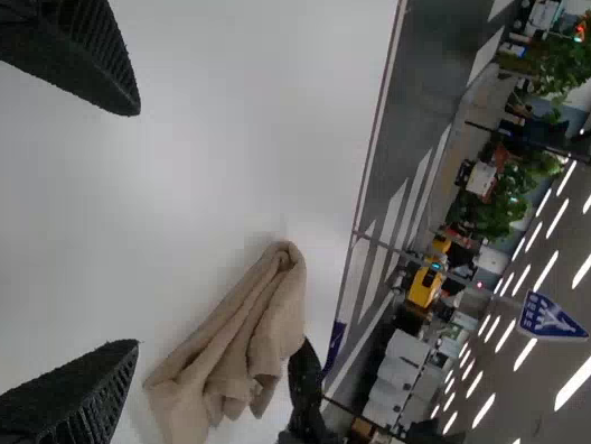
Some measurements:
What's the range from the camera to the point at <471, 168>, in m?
Roughly 8.86 m from the viewpoint.
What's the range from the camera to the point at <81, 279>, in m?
Roughly 0.28 m from the viewpoint.
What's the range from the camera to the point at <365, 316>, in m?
Roughly 6.52 m from the viewpoint.
